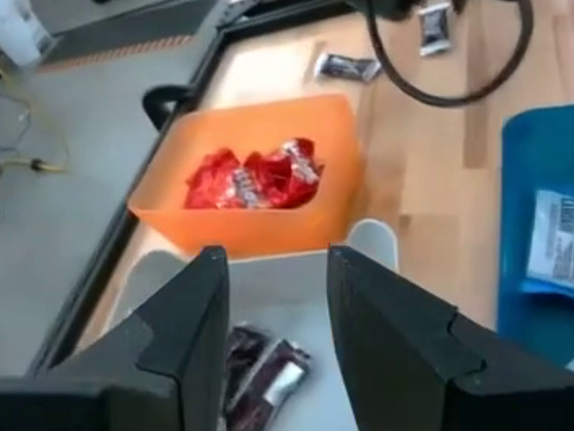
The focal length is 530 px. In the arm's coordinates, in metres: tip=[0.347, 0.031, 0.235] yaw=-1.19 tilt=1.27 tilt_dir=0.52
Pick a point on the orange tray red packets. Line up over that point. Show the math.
Orange tray red packets: at (257, 179)
Where the gripper would land: below the picture
Error right in the picture ≈ -0.075 m
Error up in the picture ≈ 0.287 m
Picture right, in the arm's axes = (cos(yaw), sin(yaw)) = (cos(-1.19), sin(-1.19)) = (0.372, -0.928)
Picture up, in the arm's axes = (-sin(yaw), cos(yaw)) = (0.928, 0.372)
Move = error right × picture right + error up × picture up = -0.075 × (0.372, -0.928) + 0.287 × (0.928, 0.372) = (0.238, 0.176) m
Goal = tip + move = (0.347, 0.031) + (0.238, 0.176) = (0.585, 0.207) m
Distance to move = √(0.238² + 0.176²) = 0.296 m
Lined up before the move (within 0.02 m)? 0.296 ≥ 0.02, so no
